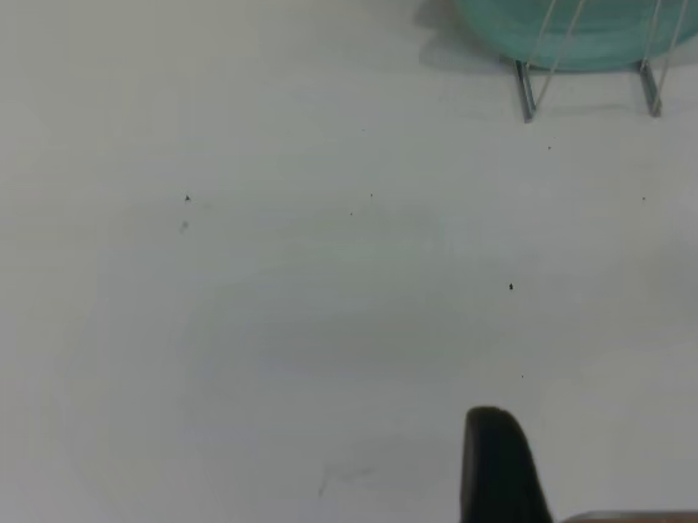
**Depth-wise, the spot at (366,204) or the spot at (271,474): which comes first?**
the spot at (271,474)

**Between the spot at (175,322) and the spot at (498,203), how far is it? I need it in m.**
about 0.213 metres

**Find the distance between the spot at (498,203) and the camera. I need it in m.**
about 0.490 metres

**The spot at (366,204) and the spot at (357,395): distance? I need it in m.**
about 0.128 metres

**Judging from the image, how far is the spot at (125,323) from the spot at (271,474)? I need it in m.**
about 0.128 metres

**does the spot at (357,395) sit further than 0.7 metres away from the lens
Yes or no?**
no

**How far from the camera would you say the spot at (125,323) is? I need it in m.**
about 0.458 metres

**depth from camera for the spot at (175,322)
I need it in m.**
about 0.458 metres

